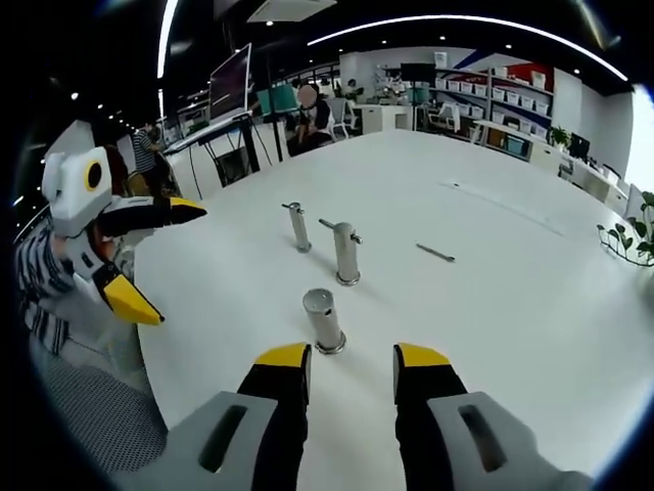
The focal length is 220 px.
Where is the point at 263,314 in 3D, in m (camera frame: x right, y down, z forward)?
(-0.076, 0.064, 0.199)

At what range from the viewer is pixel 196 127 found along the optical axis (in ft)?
7.289

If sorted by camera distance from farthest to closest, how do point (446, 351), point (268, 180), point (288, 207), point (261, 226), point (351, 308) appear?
point (268, 180), point (261, 226), point (288, 207), point (351, 308), point (446, 351)

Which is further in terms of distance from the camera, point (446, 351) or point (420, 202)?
point (420, 202)

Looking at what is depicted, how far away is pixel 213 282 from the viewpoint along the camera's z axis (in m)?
0.237

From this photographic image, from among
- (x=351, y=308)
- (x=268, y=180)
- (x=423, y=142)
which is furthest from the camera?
(x=423, y=142)

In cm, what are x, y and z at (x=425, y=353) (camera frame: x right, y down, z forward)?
(3.7, 4.5, 8.1)

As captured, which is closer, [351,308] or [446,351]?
[446,351]

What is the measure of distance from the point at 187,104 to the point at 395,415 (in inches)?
212.61

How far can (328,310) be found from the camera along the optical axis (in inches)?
5.01

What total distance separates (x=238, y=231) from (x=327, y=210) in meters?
0.149

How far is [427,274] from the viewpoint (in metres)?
0.222

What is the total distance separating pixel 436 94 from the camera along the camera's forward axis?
12.398 feet

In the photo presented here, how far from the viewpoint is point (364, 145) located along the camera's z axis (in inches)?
26.38

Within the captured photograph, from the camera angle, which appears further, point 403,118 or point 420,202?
point 403,118

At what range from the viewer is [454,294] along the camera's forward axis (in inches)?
7.76

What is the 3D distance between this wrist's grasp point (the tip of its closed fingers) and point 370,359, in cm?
4.6

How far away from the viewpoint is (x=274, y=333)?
0.182 meters

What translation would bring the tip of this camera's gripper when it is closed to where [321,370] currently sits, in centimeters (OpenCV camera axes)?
(-1.9, 3.4, 2.8)

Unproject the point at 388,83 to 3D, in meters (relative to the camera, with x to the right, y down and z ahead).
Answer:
(1.031, -3.551, 3.518)

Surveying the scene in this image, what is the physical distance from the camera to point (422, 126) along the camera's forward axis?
3.755m

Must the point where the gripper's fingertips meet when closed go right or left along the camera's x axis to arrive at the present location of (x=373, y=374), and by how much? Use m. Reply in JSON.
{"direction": "right", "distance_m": 0.022}

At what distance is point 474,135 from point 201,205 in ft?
10.207

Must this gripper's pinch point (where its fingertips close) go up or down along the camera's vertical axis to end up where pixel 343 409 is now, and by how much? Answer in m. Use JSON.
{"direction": "down", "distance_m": 0.055}

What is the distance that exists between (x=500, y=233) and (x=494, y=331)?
7.02 inches

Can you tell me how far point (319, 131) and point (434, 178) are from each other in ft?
6.935

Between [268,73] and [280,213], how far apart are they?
5.479 ft
